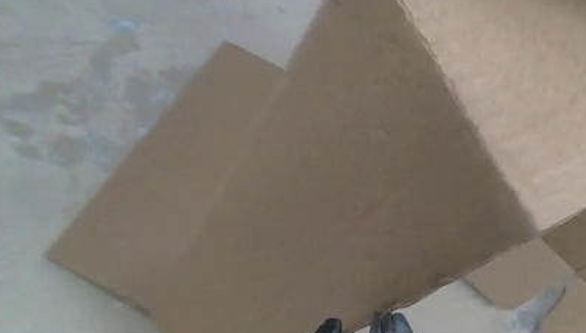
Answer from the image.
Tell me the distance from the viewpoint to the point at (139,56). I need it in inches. Maybe 16.0in.
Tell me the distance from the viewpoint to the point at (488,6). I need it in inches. Maybe 4.6in.
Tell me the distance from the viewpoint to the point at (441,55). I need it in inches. Maybe 4.6in.
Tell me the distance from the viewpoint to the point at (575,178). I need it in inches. Maybe 4.3in.
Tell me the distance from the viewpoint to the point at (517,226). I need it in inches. Maybe 4.4in.
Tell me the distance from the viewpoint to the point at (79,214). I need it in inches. Maybe 14.0in.
